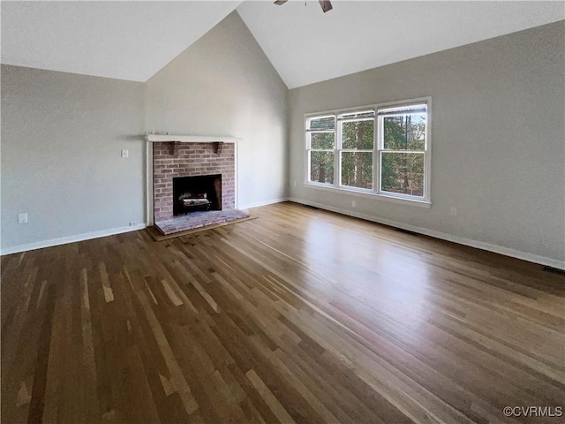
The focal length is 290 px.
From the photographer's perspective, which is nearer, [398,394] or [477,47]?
[398,394]

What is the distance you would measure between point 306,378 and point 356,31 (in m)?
4.82

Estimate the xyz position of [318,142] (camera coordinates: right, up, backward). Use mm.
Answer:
(807, 1564, -6469)

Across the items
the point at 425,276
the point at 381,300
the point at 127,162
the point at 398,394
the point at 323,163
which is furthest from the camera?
the point at 323,163

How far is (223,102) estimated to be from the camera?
5.73m

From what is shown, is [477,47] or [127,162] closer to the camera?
[477,47]

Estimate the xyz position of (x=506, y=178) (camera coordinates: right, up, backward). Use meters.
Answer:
(2.83, 0.42, -3.62)

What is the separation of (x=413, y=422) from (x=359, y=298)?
1.25m

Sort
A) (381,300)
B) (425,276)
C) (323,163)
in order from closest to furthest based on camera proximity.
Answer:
(381,300) < (425,276) < (323,163)

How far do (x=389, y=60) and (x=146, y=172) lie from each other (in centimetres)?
445

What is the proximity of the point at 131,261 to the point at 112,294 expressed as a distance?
87 centimetres

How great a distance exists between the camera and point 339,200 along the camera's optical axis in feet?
19.6

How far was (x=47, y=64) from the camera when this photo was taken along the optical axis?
3.63m

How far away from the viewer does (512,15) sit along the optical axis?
128 inches

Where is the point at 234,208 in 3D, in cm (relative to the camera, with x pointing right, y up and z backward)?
(-102, 7, -608)

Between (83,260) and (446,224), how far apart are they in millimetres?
5003

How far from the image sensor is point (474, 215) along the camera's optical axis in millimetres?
3975

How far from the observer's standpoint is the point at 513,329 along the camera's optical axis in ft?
7.18

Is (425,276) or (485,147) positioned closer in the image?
(425,276)

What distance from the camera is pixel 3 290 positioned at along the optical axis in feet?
9.08

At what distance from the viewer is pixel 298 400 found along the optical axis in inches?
62.1

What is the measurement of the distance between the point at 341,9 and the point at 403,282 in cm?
398

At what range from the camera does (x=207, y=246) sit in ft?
13.2
